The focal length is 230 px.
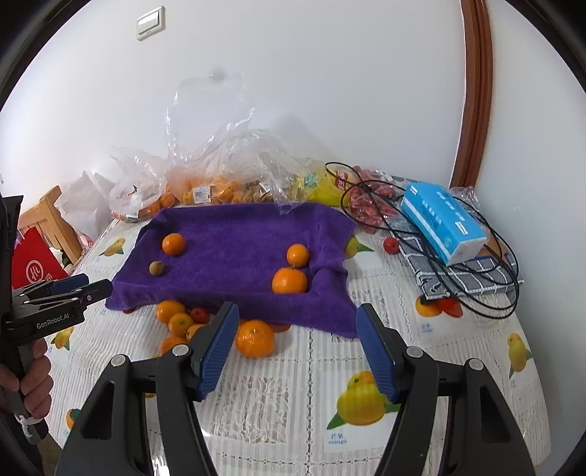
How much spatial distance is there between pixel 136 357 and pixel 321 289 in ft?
0.86

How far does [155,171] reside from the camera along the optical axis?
35.4cm

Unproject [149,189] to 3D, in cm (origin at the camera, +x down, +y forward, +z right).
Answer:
(-12.2, 38.5, -30.6)

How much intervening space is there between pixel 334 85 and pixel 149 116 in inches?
18.90

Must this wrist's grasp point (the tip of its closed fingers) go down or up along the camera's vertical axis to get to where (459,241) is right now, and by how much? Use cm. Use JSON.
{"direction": "up", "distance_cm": 4.7}

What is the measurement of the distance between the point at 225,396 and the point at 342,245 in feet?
0.89

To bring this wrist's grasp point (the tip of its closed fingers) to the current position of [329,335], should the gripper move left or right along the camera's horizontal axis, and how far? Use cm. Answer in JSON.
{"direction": "right", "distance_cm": 3.6}

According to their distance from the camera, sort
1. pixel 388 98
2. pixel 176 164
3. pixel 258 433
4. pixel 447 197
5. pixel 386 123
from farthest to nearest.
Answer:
pixel 386 123, pixel 388 98, pixel 447 197, pixel 176 164, pixel 258 433

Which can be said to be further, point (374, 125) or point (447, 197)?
point (374, 125)

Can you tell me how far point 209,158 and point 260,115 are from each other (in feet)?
0.56

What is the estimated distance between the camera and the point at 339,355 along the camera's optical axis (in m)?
0.23

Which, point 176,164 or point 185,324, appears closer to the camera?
point 185,324

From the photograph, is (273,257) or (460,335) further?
(273,257)

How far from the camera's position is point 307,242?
0.36 m

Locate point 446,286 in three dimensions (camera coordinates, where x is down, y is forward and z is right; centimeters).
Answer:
(5.3, 26.1, 20.7)

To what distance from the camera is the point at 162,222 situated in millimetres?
381

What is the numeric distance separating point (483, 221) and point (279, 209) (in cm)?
45.8

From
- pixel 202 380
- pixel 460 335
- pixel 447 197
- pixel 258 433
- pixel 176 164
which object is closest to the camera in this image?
pixel 202 380

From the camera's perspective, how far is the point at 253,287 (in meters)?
0.30

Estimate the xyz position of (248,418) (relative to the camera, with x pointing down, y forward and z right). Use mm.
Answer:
(169, 175, -49)

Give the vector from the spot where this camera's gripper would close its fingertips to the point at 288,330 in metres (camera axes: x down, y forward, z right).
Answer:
(0.061, 0.128, -0.012)

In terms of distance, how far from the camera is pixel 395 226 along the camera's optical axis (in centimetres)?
36.5

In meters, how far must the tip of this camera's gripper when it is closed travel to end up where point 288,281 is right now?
0.14

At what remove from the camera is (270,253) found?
354 mm

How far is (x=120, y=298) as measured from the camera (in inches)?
10.39

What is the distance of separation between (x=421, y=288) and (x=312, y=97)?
1.437ft

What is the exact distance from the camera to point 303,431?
164 mm
